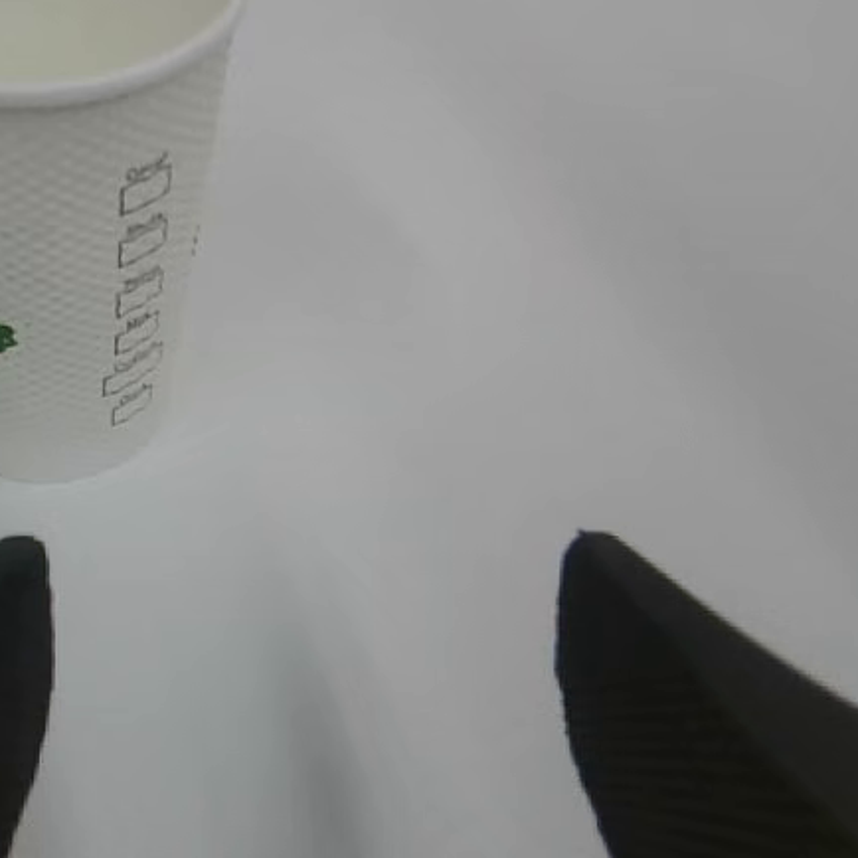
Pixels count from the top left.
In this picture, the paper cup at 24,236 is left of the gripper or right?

left

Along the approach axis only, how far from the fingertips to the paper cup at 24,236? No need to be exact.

7 cm

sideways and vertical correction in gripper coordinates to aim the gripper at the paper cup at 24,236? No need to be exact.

5 cm to the left; 3 cm up

